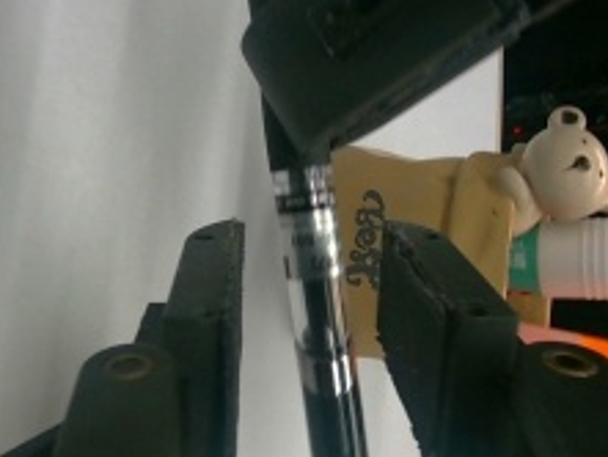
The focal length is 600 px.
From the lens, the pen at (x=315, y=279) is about 0.114 m away.
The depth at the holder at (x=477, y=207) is 0.187 m.
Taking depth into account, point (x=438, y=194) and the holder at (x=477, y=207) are 0.014 m apart.
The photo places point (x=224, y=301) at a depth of 0.075 m.
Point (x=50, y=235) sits 0.133 m from the camera.
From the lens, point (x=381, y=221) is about 0.201 m away.
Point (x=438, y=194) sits 0.195 m from the camera.
